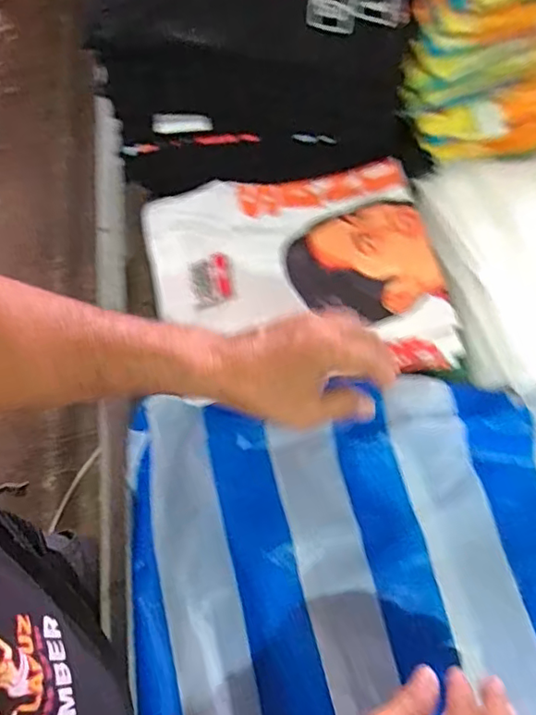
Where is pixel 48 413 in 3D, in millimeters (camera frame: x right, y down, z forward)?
(-577, 151, 1442)

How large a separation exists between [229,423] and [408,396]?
166 millimetres

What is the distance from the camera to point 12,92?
199.0 cm

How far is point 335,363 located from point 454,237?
285 millimetres

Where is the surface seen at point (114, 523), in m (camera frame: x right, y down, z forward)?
(-0.147, 0.160, 0.518)

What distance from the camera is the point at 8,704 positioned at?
21.9cm

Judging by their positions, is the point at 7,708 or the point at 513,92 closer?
the point at 7,708

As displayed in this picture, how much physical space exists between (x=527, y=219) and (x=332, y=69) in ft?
0.872

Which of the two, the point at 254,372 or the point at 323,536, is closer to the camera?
the point at 254,372

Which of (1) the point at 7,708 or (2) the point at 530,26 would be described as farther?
(2) the point at 530,26

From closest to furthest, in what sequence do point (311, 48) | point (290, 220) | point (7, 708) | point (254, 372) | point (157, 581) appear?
point (7, 708) < point (254, 372) < point (157, 581) < point (311, 48) < point (290, 220)

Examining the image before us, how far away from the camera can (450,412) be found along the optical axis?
1.692 ft

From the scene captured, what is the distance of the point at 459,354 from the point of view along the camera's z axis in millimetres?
566

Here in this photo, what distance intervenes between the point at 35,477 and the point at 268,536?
3.494 ft

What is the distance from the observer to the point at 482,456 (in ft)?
1.705

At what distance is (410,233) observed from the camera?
0.601 metres

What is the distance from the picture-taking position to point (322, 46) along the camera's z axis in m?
0.556

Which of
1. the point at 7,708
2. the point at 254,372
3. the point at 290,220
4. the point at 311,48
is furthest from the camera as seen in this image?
the point at 290,220

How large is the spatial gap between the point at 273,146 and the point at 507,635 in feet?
1.673

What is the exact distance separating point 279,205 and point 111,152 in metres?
0.190

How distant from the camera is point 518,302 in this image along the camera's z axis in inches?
24.92

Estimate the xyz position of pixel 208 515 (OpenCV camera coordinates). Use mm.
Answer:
(-54, 144, 496)

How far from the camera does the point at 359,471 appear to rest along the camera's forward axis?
52.0 centimetres
